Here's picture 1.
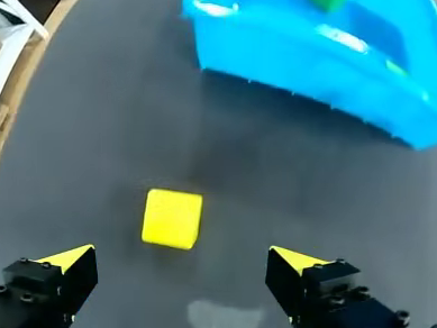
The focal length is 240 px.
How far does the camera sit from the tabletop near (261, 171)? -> 16.7 cm
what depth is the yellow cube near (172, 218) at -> 12.9 cm
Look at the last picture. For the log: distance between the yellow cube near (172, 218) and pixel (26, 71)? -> 144.0 cm
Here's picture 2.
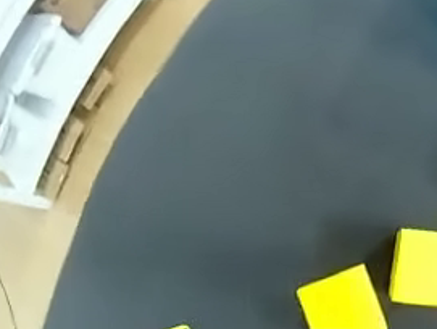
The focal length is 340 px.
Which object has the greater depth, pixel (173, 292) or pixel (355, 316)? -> pixel (173, 292)
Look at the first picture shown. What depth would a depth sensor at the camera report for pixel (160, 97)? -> 17.5 cm
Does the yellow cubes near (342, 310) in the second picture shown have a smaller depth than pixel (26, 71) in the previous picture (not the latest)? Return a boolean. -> true
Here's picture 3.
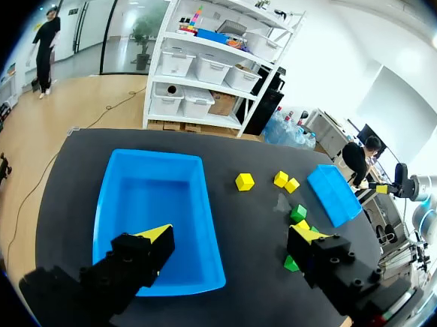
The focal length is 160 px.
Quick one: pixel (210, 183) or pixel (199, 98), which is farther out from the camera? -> pixel (199, 98)
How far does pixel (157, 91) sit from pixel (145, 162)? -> 127.7 cm
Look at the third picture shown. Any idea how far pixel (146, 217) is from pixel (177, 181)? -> 10.3 cm
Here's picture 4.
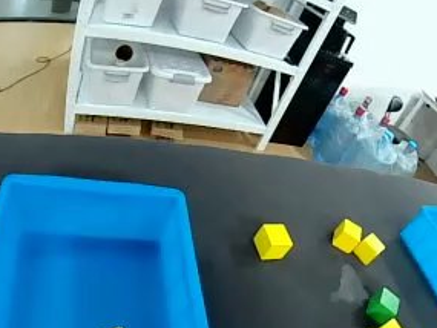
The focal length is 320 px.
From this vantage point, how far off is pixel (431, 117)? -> 257.7 cm
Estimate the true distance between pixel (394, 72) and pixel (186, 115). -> 178.6 cm
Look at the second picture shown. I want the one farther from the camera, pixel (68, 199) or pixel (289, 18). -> pixel (68, 199)
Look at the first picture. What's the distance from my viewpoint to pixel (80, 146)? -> 16.6 cm
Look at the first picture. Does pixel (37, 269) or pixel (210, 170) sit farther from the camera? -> pixel (210, 170)
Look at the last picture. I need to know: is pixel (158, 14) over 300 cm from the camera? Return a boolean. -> false
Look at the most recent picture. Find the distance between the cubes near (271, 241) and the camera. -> 34.9 cm
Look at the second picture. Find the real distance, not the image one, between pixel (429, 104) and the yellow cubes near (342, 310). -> 12.0 cm
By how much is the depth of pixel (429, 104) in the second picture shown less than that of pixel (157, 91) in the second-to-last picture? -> 111.8 cm
